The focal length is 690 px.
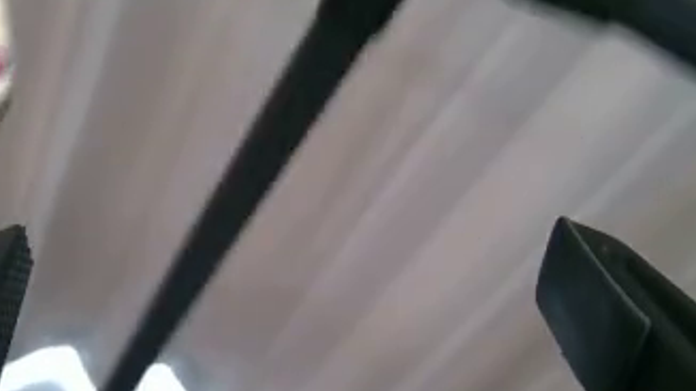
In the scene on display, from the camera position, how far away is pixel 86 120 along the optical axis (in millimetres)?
910

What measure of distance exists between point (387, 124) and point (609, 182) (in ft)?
0.927

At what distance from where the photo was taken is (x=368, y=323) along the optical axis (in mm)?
1143

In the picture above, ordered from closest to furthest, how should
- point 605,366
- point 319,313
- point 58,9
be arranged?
point 605,366
point 58,9
point 319,313

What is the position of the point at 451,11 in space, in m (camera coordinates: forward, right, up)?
(0.763, 0.103, 0.190)

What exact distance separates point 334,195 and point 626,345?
2.573ft

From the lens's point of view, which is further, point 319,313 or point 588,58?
point 319,313

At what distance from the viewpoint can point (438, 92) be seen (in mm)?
835

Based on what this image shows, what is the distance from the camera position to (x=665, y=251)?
37.99 inches

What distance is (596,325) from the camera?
7.93 inches

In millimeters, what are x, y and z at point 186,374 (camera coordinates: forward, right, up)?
(1317, -322, -357)

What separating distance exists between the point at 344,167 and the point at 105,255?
467 millimetres

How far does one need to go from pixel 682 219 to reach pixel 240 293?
64.2cm

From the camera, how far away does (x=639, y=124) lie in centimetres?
85.4

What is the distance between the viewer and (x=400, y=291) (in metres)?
1.082

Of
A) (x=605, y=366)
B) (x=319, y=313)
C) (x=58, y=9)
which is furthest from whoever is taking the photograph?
(x=319, y=313)

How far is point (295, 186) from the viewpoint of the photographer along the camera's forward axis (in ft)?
3.149

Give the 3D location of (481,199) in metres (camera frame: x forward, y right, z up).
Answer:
(0.943, 0.169, -0.008)

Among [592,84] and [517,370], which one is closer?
[592,84]

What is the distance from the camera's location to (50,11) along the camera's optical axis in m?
0.793

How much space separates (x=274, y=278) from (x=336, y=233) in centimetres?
15.3

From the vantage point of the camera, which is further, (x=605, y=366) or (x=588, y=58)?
(x=588, y=58)

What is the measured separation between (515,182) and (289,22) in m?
0.356
